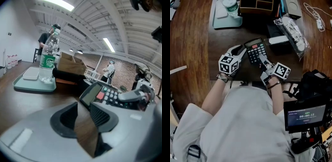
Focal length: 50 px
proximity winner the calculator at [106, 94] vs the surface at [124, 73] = calculator at [106, 94]
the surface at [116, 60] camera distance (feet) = 9.1
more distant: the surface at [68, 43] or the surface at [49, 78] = surface at [68, 43]
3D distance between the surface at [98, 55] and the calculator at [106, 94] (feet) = 15.2
